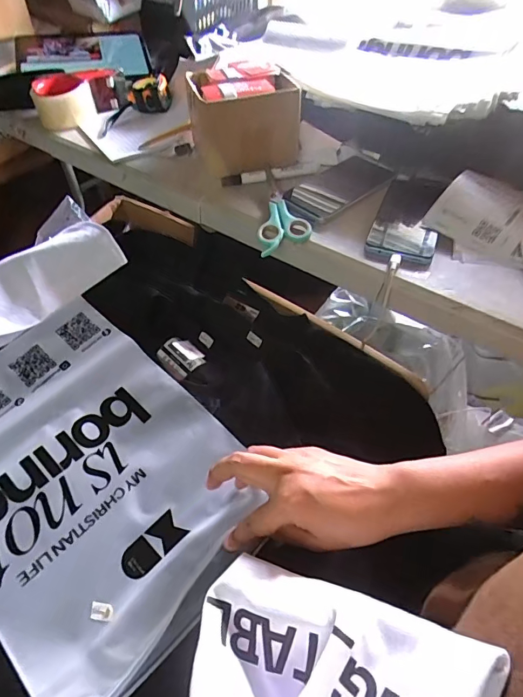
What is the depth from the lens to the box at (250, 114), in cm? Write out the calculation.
Edges: (190, 120), (301, 120)
Physical size parallel to the image plane ≈ 16.5 cm
Apparent size = 301 − 190 = 111 px
Focal length ≈ 430 px
Distance from the camera = focal length × physical size ÷ apparent size = 430 × 16.5 ÷ 111 = 63.9 cm
